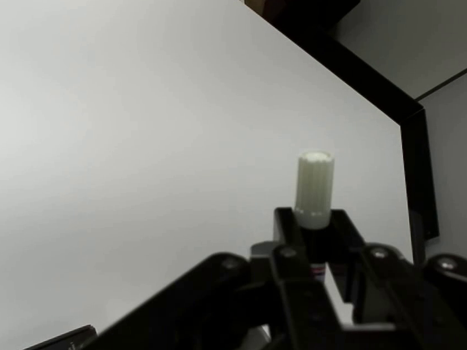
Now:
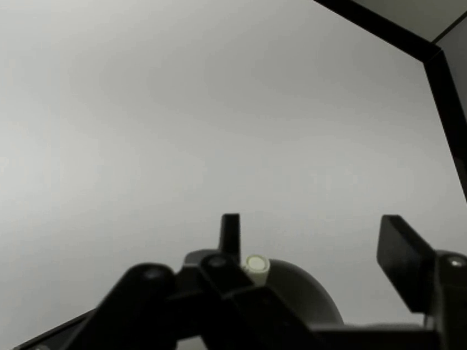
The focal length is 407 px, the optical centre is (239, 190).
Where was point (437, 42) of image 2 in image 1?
[419, 101]
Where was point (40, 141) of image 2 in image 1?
[54, 171]
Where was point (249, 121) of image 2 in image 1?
[234, 168]
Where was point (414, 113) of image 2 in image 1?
[382, 174]
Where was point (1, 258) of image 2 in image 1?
[10, 272]
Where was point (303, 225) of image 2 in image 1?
hidden
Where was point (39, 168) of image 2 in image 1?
[51, 196]
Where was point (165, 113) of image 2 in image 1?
[163, 155]
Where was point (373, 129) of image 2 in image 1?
[342, 185]
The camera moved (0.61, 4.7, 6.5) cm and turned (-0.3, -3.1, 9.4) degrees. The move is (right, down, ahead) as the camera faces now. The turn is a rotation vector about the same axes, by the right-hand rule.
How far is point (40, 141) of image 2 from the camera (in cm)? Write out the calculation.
Same point in image 1: (54, 171)
Lens distortion: small
Corrected for the turn = (54, 171) rotated by (0.3, 3.1, -9.4) degrees = (79, 197)
Disparity in y = 197 - 141 = 56 px
Pixels from centre = 197 - 190 = 7 px
Depth = (focal length * move down - pixels from centre * move ahead) / disparity = (407 * 4.7 - 7 * 6.5) / 56 = (1912.9 - 45.5) / 56 = 1867.4 / 56 = 33.3 cm
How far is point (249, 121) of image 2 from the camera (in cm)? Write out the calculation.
Same point in image 1: (234, 168)
Lens distortion: small
Corrected for the turn = (234, 168) rotated by (0.3, 3.1, -9.4) degrees = (252, 165)
Disparity in y = 165 - 121 = 44 px
Pixels from centre = 165 - 190 = -25 px
Depth = (focal length * move down - pixels from centre * move ahead) / disparity = (407 * 4.7 - (-25) * 6.5) / 44 = (1912.9 - (-162.5)) / 44 = 2075.4 / 44 = 47.2 cm
